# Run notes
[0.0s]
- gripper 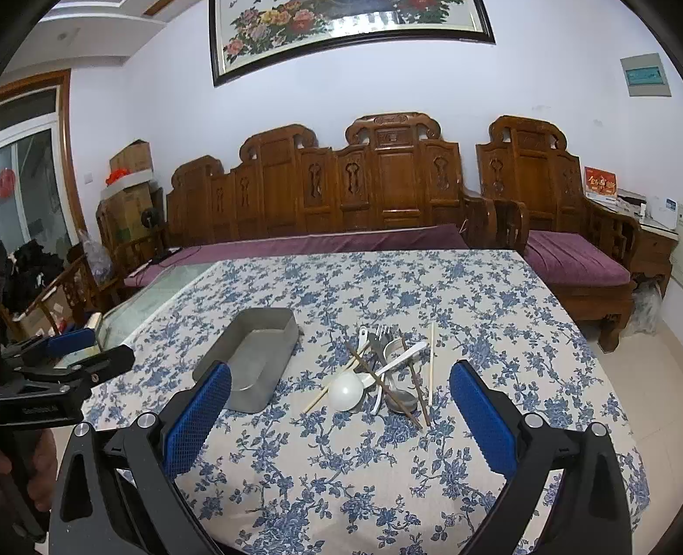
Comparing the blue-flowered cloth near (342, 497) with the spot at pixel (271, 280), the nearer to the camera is the blue-flowered cloth near (342, 497).
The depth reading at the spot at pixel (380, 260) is 777 mm.
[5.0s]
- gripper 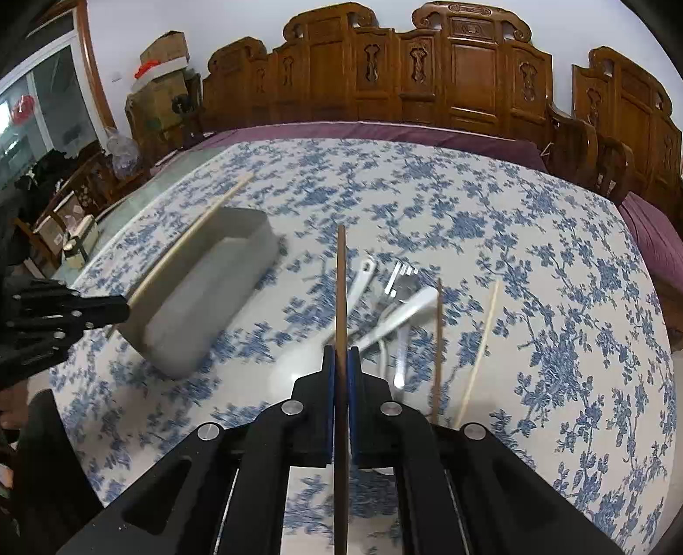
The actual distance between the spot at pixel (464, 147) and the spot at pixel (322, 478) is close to 981 mm.
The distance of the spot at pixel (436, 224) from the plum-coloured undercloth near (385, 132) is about 804 mm.
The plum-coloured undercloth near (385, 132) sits 951 mm from the camera.
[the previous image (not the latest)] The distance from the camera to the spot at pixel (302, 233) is 1567 mm.
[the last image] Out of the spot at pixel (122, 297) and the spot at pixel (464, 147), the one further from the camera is the spot at pixel (464, 147).
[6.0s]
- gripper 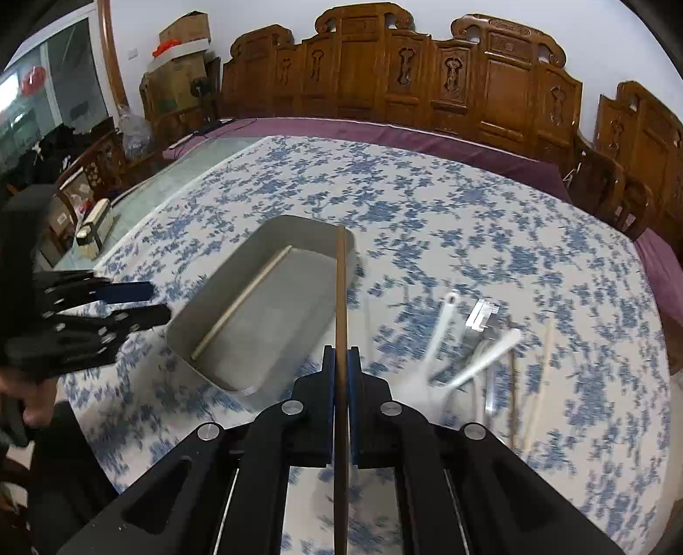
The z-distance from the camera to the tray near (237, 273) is 301 mm.
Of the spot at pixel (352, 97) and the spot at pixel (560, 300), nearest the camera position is the spot at pixel (560, 300).
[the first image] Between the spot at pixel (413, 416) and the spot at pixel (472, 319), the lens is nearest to the spot at pixel (413, 416).
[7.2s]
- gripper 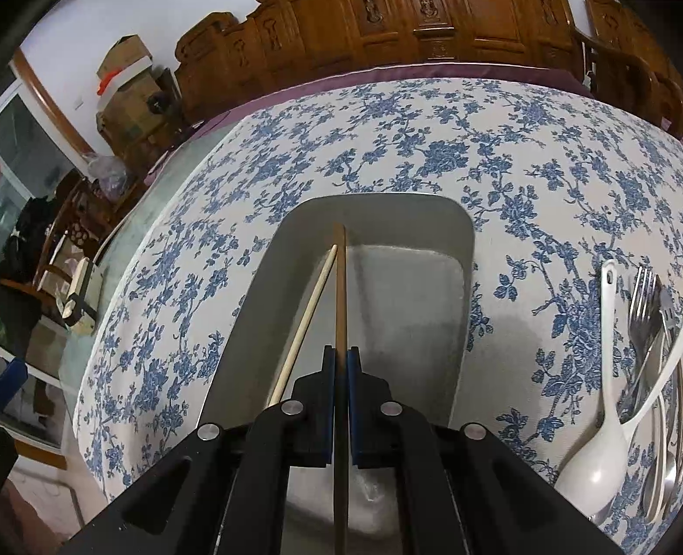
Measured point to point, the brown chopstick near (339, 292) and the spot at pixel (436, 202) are 77 mm apart.
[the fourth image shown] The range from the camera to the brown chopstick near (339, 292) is 148 mm.
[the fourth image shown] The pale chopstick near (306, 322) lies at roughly 189 mm from the camera.
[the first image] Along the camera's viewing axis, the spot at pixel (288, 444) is 294 mm out.
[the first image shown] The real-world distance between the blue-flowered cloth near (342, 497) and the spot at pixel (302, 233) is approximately 1452 mm.
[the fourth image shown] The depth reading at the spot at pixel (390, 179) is 248 mm.
